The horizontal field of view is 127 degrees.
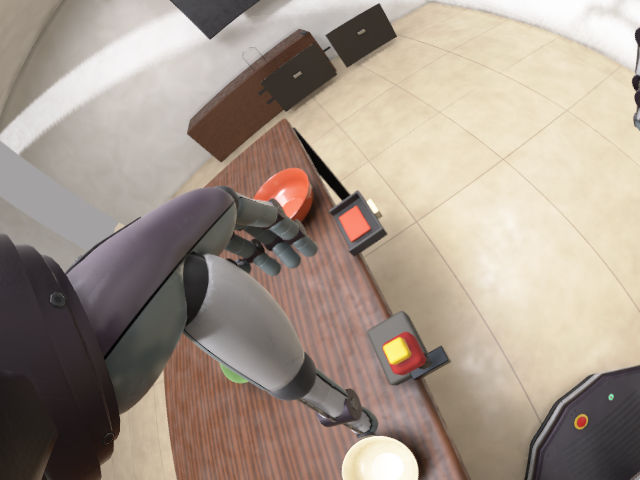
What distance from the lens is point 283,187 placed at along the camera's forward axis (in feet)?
2.488

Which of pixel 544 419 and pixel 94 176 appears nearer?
pixel 544 419

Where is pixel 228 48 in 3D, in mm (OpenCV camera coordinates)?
(-980, -2051, 2524)

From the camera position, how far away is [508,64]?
152.1 cm

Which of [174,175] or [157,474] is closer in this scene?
[157,474]

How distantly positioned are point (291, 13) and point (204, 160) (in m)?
2.076

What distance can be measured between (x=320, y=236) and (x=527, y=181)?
1.178 metres

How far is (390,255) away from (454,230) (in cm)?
34.3

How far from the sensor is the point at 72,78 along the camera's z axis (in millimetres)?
2007

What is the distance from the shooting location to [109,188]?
10.291 ft

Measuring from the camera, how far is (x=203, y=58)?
251.0cm

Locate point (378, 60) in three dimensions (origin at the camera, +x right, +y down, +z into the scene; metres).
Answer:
(0.569, -1.746, 2.405)

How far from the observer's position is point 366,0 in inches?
97.61

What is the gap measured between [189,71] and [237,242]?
328.5 cm

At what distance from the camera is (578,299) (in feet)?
2.671

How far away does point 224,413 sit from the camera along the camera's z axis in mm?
549

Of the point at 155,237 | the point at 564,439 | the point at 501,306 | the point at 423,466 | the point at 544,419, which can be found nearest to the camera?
the point at 155,237

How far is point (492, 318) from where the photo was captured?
3.299 feet

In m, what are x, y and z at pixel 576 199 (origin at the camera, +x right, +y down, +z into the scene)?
(1.195, -0.189, 0.965)

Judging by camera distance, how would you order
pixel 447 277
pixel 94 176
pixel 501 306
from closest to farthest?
pixel 501 306
pixel 447 277
pixel 94 176

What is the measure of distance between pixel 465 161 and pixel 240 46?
2598mm

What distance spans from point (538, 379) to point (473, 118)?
146.7cm

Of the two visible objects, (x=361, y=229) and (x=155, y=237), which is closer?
(x=155, y=237)
